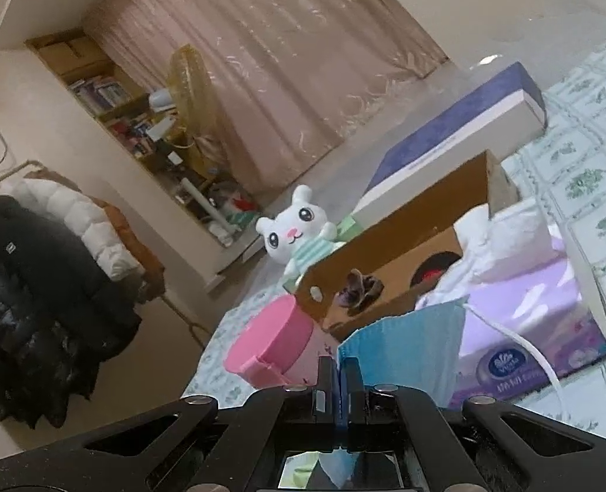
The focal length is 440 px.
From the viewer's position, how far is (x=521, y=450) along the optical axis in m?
0.066

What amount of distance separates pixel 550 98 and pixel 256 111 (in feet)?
6.468

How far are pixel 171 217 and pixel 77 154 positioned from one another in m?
0.577

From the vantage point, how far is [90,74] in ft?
7.474

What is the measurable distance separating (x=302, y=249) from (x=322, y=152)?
1.713 metres

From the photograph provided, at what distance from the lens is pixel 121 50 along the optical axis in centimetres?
234.7

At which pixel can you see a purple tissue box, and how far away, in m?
(532, 327), 0.238 m

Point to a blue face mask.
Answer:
[414,344]

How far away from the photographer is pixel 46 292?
3.732ft

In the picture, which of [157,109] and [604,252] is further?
[157,109]

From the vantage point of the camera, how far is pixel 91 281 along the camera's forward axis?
125.3 centimetres

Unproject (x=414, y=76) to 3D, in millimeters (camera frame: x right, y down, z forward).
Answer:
(544, -855, 2035)

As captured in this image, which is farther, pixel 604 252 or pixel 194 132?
pixel 194 132

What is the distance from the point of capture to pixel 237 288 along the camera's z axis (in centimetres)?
200.4

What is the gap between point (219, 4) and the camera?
6.933 ft

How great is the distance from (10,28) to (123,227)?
1433mm

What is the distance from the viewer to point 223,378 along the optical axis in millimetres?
790

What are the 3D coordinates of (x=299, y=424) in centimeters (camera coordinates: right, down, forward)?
(-0.1, 4.1, 9.6)

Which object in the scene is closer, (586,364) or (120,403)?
(586,364)
